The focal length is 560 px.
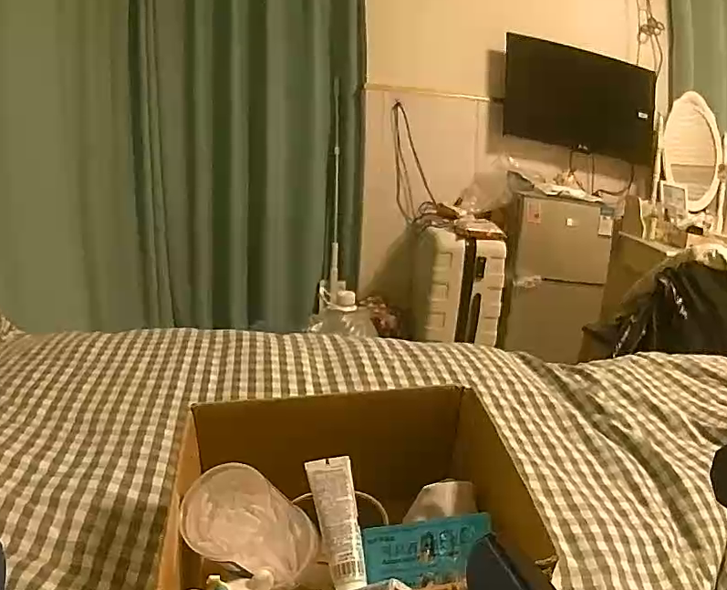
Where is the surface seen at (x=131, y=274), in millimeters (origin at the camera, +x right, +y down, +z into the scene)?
(-950, -98, 2188)

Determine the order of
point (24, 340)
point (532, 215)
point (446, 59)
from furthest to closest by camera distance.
1. point (446, 59)
2. point (532, 215)
3. point (24, 340)

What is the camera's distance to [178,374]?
0.640 m

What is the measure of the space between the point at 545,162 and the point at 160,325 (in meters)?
1.830

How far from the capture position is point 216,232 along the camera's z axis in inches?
91.66

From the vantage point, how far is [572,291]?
2044mm

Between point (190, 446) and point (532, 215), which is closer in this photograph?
point (190, 446)

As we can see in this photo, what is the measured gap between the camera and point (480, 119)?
2244mm

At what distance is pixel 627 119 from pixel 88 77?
214.6 cm

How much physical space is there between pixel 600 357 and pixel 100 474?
4.990 feet

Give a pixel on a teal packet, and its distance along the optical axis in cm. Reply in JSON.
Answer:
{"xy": [426, 546], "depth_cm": 34.2}

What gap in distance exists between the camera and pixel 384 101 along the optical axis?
223.0cm

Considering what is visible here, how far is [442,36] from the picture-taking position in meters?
2.171

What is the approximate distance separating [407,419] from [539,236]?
1.702 m

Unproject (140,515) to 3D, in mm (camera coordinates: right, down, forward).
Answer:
(-179, 180, 408)

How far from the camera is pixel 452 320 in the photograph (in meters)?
1.998

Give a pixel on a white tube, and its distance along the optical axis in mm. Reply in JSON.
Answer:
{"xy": [337, 522], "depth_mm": 360}

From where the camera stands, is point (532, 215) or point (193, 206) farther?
point (193, 206)

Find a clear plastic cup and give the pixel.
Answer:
(246, 516)

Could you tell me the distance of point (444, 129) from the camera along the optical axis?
7.395 feet
